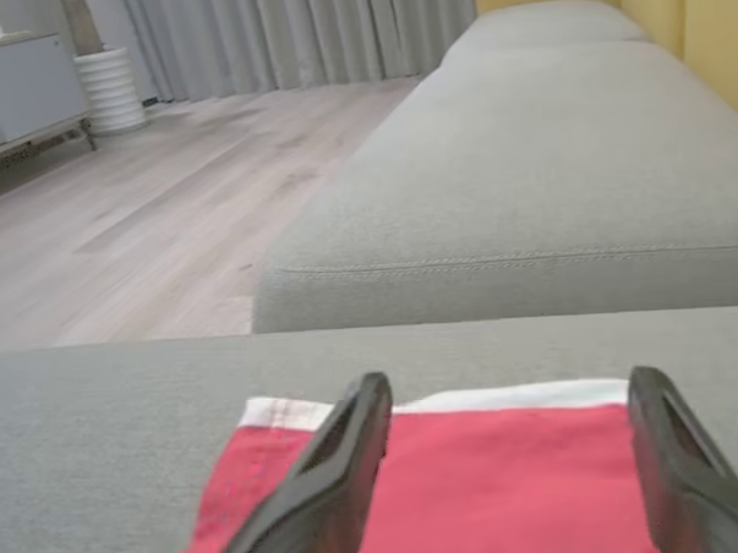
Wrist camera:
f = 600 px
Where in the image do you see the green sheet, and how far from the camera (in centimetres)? No green sheet visible
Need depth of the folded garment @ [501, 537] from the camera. 15.3 cm
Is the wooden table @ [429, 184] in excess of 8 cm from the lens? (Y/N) No wooden table visible
